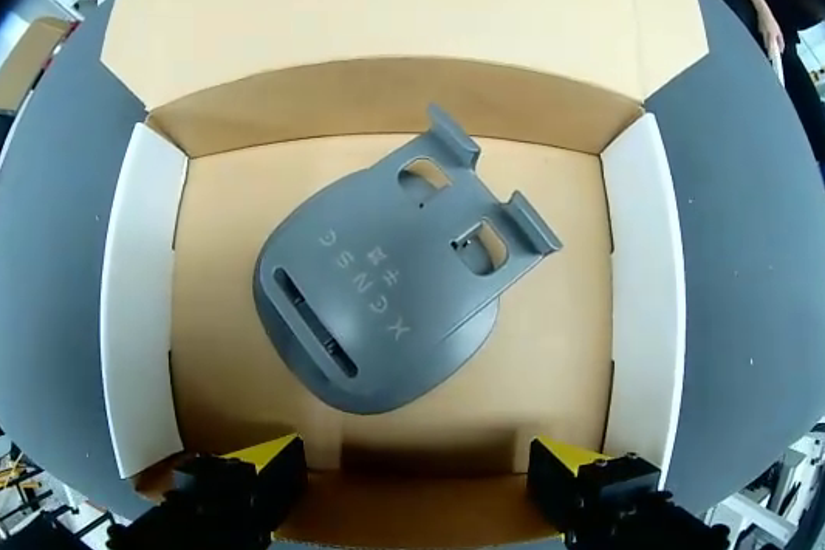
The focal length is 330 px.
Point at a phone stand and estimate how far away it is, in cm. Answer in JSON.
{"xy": [376, 293], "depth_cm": 9.0}
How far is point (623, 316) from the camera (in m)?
0.107
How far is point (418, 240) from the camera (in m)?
0.091
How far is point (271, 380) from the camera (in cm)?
11.1
